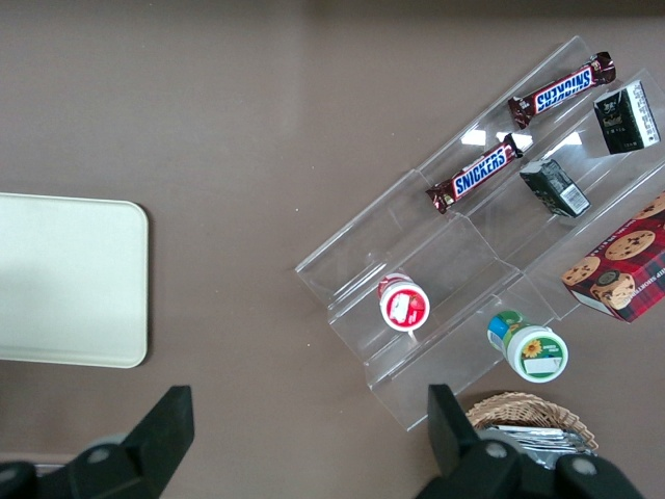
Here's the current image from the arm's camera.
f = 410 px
Please report the distance between the lens and the spot at pixel (325, 163).
a: 595 mm
b: 1178 mm
Answer: a: 595 mm
Please report the distance between the lens and the spot at pixel (188, 271).
a: 1185 mm
b: 2257 mm
c: 622 mm
Answer: c: 622 mm
Please report the distance between the lens and the spot at pixel (397, 349).
a: 565 mm
b: 322 mm
Answer: a: 565 mm
Please report the distance between the lens and the spot at pixel (309, 239).
a: 278 mm
b: 609 mm
c: 1337 mm
d: 127 mm
Answer: b: 609 mm
Please report the distance between the lens and the spot at pixel (90, 273).
a: 627 mm
b: 1059 mm
c: 220 mm
d: 371 mm
Answer: a: 627 mm
Please report the distance between the lens and the spot at pixel (225, 76).
a: 585 mm
b: 279 mm
c: 1225 mm
d: 2565 mm
Answer: a: 585 mm
Need depth of the spot at pixel (73, 211) from the camera.
a: 933 mm
b: 618 mm
c: 1408 mm
d: 2124 mm
Answer: b: 618 mm
Tell me how far it is between the spot at pixel (90, 273) and the spot at pixel (188, 271).
a: 299 mm
b: 600 mm
c: 148 mm
Answer: c: 148 mm
